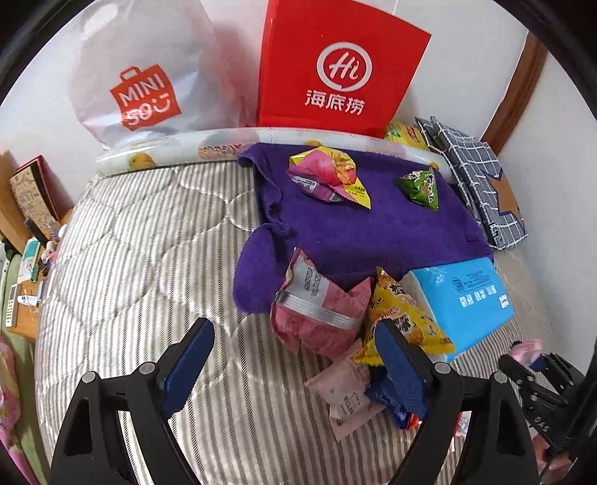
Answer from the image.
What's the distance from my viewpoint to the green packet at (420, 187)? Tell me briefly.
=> About 288 mm.
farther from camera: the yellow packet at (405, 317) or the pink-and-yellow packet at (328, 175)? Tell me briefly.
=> The pink-and-yellow packet lies farther out.
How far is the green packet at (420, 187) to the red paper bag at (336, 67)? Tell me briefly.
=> It comes to 216 mm.
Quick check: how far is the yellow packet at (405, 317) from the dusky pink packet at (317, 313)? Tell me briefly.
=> About 62 mm.
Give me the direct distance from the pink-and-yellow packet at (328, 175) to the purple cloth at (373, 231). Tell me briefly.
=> ~87 mm
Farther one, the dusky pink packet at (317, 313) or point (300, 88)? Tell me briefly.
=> Point (300, 88), it's more distant.
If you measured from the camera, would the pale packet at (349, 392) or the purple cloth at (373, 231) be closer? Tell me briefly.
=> Pretty sure it's the pale packet.
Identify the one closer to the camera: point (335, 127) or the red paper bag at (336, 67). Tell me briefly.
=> The red paper bag at (336, 67) sits closer.
